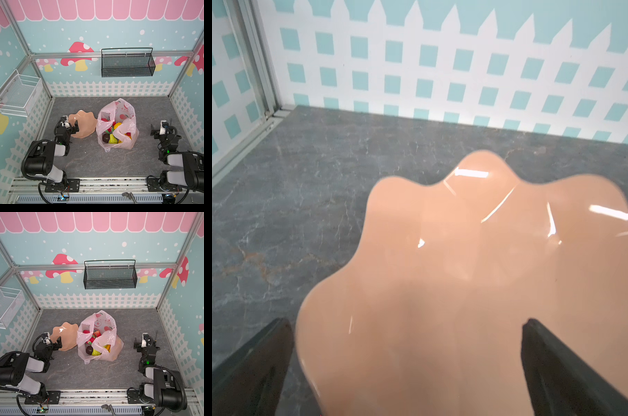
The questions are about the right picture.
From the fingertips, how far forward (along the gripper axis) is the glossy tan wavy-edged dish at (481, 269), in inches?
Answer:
4 in
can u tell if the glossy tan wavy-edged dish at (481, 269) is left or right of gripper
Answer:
right
